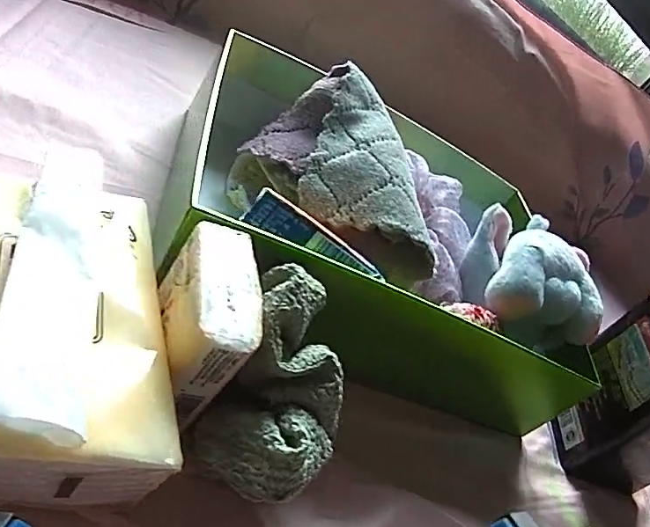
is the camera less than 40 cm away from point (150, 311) Yes.
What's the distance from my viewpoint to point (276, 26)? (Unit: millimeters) About 550 mm from the camera.
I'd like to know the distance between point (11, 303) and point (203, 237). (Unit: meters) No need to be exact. Estimated: 0.07 m.
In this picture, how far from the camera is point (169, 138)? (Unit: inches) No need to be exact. Point (169, 138) sits about 14 in away.
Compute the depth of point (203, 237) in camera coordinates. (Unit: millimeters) I'd estimate 192 mm.
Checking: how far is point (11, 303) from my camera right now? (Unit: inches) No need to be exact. Around 5 in.
